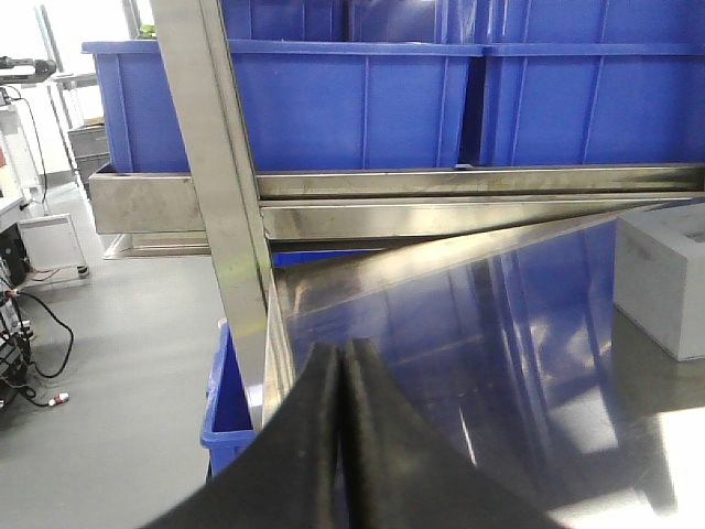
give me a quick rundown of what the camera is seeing The dark gripper points out over a shiny metal work surface, with a light gray box-like object at the right edge. Blue plastic bins sit on a metal shelf or rail across the back, and another blue bin is down below the table edge. On the left there's a gray floor with some cables and equipment.
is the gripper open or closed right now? Looks closed
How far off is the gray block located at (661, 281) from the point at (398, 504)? 15.6 inches.
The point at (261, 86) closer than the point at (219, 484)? No.
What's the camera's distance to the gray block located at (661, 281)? 15.4 inches.
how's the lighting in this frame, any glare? It's brightly lit, with strong reflections and glare on the metal surface.
